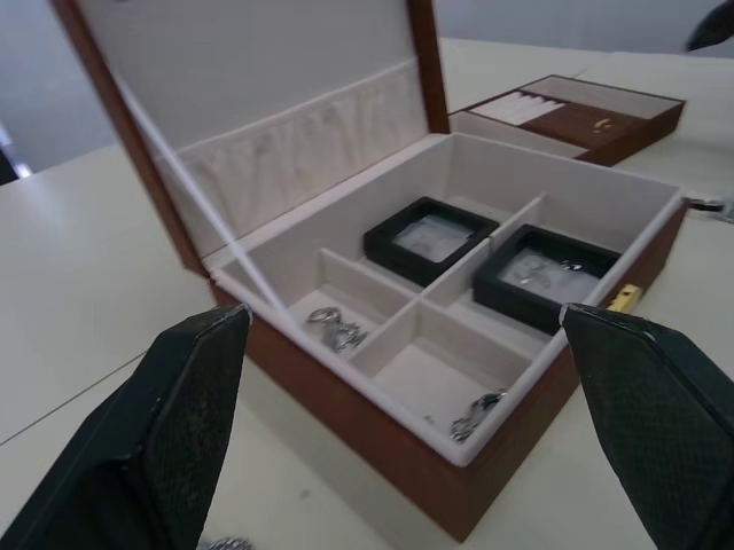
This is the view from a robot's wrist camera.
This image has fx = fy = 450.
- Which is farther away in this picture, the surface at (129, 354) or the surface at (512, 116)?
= surface at (512, 116)
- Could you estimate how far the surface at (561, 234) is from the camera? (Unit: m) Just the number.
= 0.314
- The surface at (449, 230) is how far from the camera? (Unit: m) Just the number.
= 0.319
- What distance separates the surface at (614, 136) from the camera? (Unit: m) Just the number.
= 0.377
